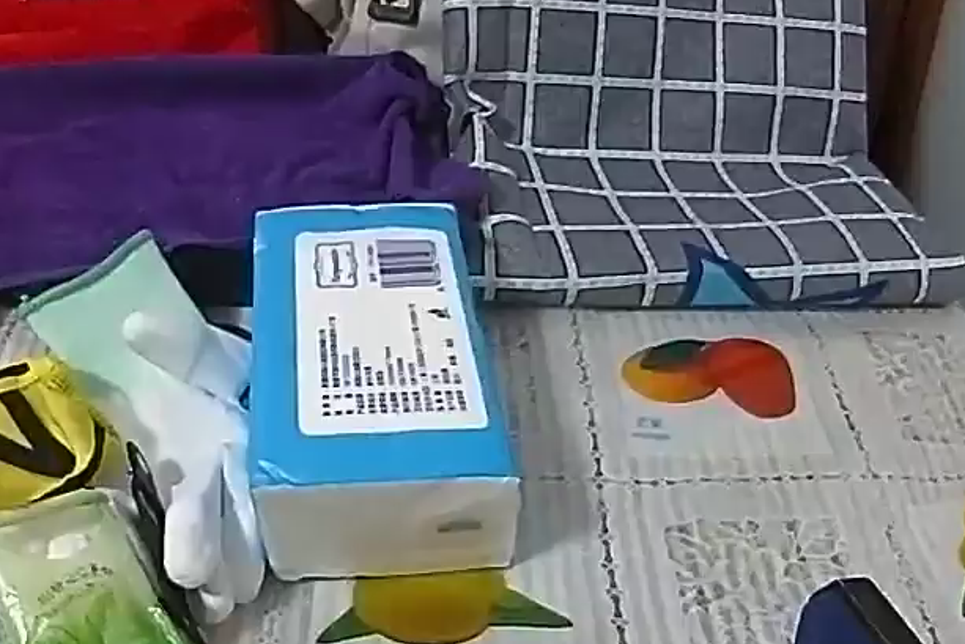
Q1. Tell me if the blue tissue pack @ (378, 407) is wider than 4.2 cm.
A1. yep

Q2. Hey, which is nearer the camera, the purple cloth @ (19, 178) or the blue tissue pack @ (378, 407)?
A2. The blue tissue pack is closer to the camera.

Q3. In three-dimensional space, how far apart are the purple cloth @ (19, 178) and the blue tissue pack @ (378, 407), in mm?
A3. About 324 mm, straight-line.

